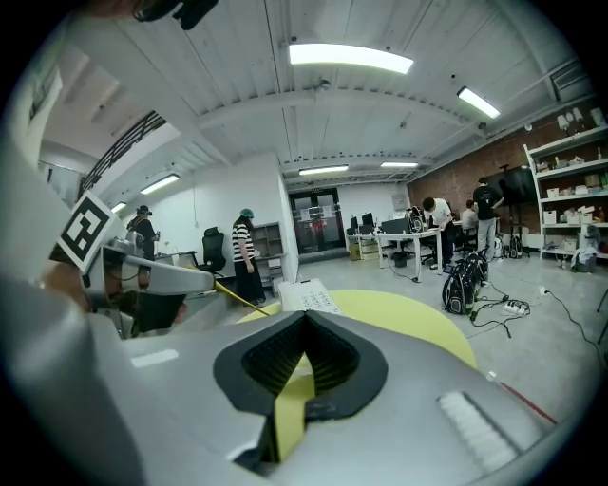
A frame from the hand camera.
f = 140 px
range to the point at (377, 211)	4429 millimetres.
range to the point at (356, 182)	4264 millimetres.
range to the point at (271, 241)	2451 millimetres.
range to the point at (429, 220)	2022 millimetres.
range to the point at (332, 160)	3208 millimetres.
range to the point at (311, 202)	4349 millimetres.
